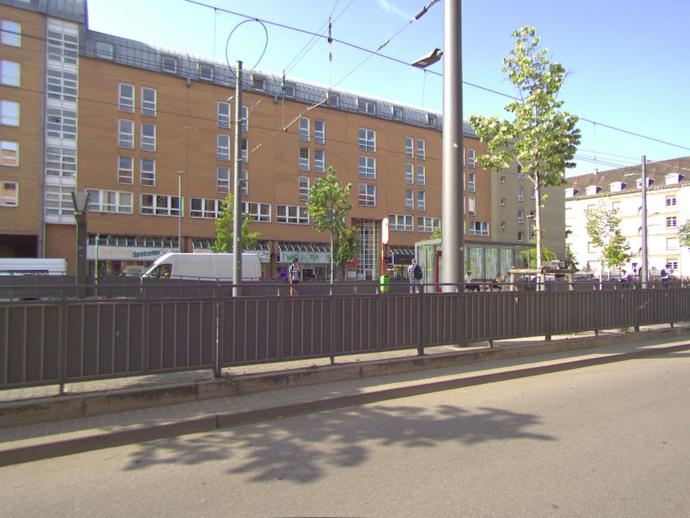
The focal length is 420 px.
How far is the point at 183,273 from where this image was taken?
16213 mm

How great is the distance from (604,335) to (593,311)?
46 centimetres

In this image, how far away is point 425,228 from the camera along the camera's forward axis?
48.3 m

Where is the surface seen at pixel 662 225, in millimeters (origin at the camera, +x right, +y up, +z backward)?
(49606, 5087, -69381)

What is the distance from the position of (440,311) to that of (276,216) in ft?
132

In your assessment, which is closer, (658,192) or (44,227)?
(44,227)

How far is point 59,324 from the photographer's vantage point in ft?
12.1

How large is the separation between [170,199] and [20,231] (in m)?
12.6

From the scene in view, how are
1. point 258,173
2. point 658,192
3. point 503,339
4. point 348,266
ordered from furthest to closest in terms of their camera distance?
point 658,192, point 348,266, point 258,173, point 503,339

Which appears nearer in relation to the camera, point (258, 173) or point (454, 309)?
point (454, 309)

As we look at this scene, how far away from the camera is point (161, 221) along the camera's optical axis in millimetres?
33865

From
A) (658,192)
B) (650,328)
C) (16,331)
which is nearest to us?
(16,331)

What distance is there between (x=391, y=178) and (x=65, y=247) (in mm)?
30839

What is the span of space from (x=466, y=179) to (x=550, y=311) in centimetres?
4657

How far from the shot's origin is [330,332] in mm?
5203

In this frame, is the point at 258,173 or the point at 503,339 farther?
the point at 258,173

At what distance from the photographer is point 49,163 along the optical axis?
30.3m

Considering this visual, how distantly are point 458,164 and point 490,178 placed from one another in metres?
49.6

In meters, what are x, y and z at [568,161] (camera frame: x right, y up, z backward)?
(4.44, 1.87, -8.74)

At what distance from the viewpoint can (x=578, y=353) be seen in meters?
7.10

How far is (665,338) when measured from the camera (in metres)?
8.63

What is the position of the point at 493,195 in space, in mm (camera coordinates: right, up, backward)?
(18025, 7406, -52933)

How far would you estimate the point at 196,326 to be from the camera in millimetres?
4340
